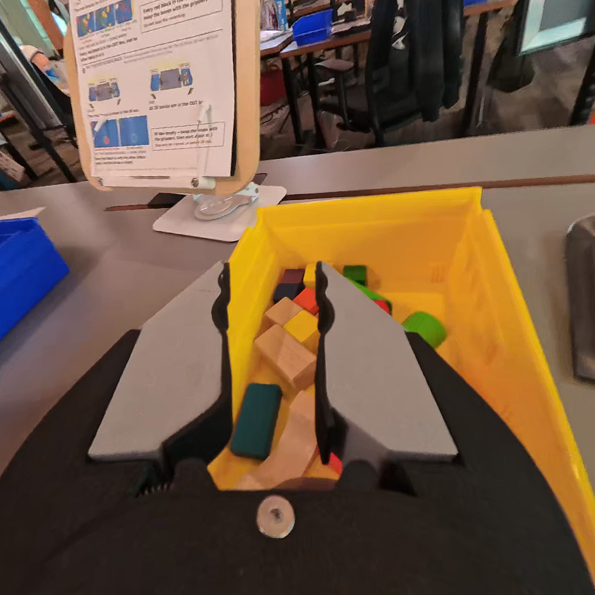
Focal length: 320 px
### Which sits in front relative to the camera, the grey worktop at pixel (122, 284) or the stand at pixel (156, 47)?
stand

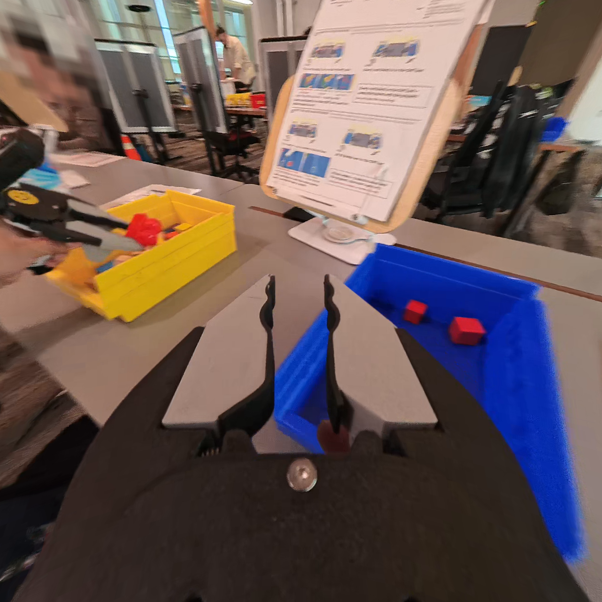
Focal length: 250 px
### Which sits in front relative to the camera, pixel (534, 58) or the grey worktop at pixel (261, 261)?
grey worktop at pixel (261, 261)

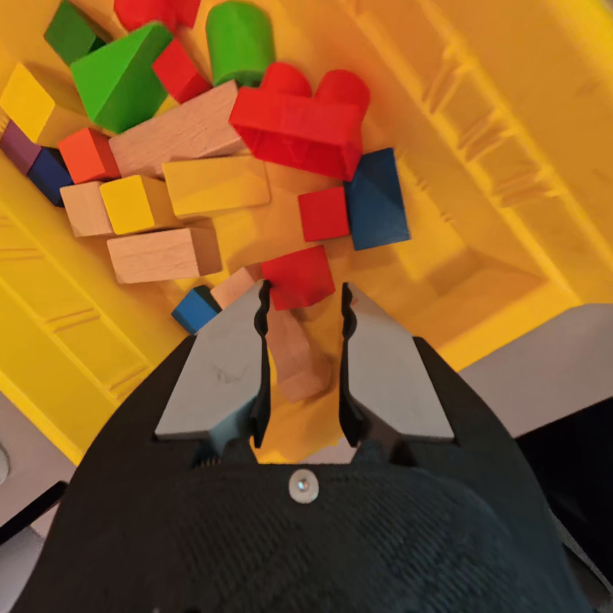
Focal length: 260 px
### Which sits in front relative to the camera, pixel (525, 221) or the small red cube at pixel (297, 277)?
pixel (525, 221)

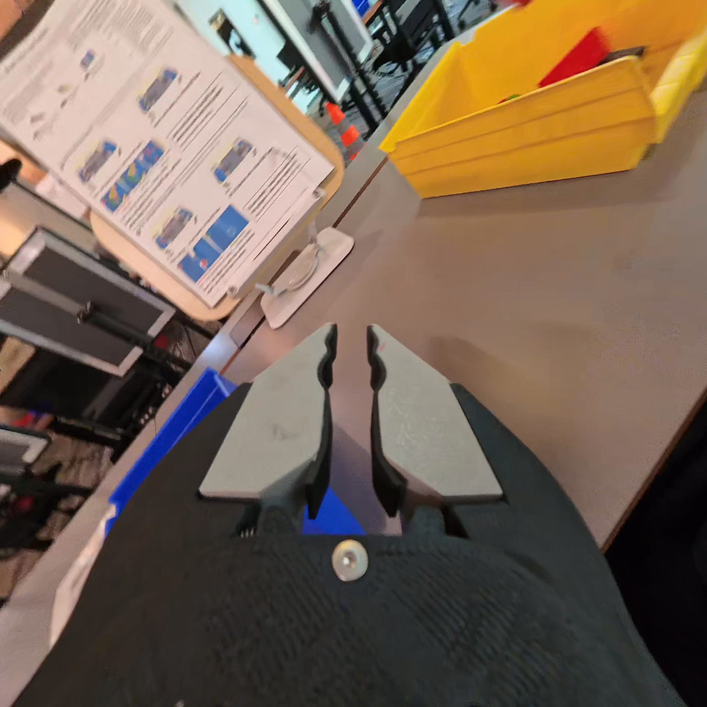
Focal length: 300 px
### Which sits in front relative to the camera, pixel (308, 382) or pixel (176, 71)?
pixel (308, 382)

